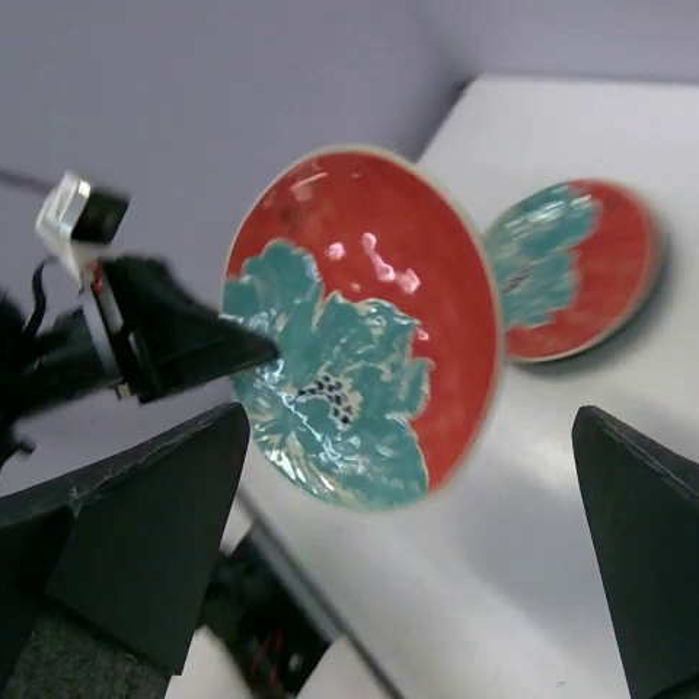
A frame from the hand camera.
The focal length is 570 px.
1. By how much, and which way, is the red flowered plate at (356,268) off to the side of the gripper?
left 4.0 cm
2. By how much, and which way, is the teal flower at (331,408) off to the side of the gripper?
left 5.7 cm
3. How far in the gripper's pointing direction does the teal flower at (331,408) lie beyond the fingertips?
approx. 12.1 cm
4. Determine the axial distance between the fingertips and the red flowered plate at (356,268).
approx. 17.6 cm
